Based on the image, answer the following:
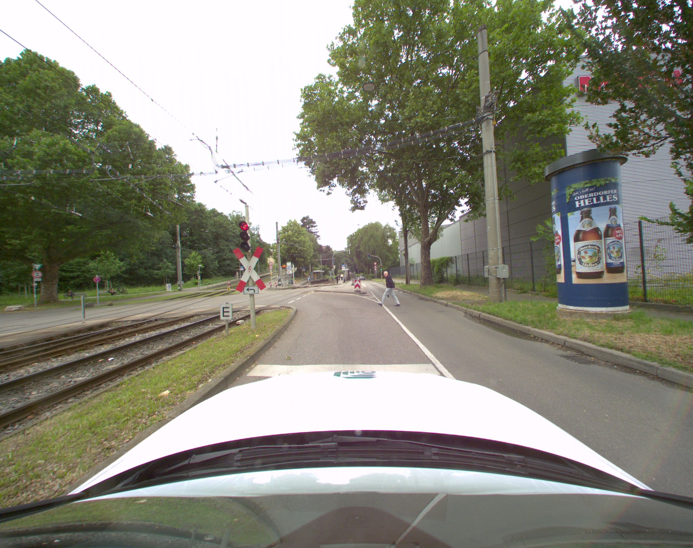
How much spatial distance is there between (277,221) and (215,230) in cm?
2941

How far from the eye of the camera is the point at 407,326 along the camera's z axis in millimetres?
7551

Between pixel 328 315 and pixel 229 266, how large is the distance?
7039 centimetres

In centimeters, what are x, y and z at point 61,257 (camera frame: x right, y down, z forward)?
(-2954, -152, 2645)

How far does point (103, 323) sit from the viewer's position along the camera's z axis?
11.6 m

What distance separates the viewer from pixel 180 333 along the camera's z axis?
851 cm

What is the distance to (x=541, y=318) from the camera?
684cm

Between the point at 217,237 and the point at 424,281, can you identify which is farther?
the point at 217,237

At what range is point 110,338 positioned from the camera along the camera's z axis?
8.12 m

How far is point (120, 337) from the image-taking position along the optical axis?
334 inches

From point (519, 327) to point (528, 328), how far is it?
361mm

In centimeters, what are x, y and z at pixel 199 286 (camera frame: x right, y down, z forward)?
(-2931, 259, 5012)

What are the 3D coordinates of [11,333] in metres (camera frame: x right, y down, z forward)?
(-13.12, 2.30, 10.01)

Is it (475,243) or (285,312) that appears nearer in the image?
(285,312)

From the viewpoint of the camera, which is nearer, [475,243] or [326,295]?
[326,295]

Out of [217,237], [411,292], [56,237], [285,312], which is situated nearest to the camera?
[285,312]

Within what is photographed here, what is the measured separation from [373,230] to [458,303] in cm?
5742

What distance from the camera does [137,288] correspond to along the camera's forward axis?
47.0 m

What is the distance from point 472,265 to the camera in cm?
1994

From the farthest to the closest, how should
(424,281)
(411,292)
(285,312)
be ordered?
(411,292) > (424,281) > (285,312)

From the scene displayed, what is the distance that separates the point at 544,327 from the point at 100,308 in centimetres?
2904

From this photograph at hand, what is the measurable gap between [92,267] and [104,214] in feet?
64.9

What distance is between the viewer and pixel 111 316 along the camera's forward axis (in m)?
14.1
